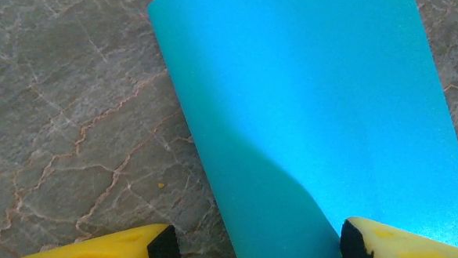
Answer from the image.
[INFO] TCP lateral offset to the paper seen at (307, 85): 0.018 m to the right
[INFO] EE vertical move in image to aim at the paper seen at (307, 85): Up
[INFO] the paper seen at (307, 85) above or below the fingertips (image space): Above
